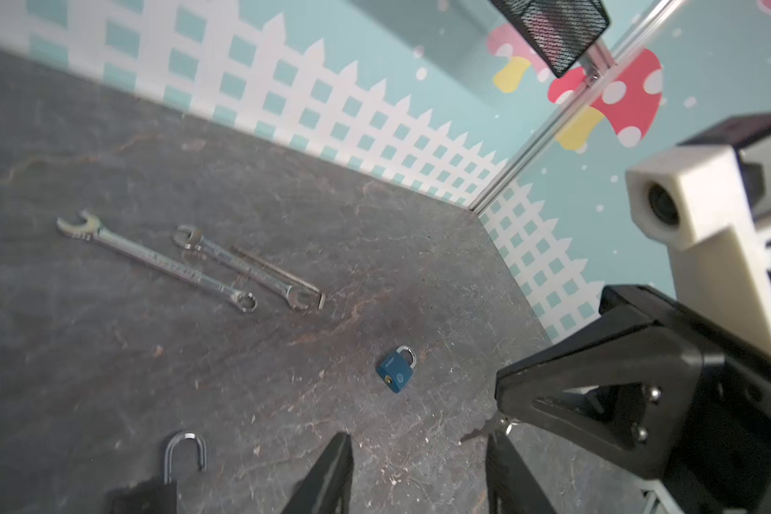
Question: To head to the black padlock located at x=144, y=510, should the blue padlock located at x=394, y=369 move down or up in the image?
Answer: Down

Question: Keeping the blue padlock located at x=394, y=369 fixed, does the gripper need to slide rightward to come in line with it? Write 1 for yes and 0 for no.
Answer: 0

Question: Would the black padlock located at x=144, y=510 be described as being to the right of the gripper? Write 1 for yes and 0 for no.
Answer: 0

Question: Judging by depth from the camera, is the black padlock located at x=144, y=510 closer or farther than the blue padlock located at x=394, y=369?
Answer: Closer

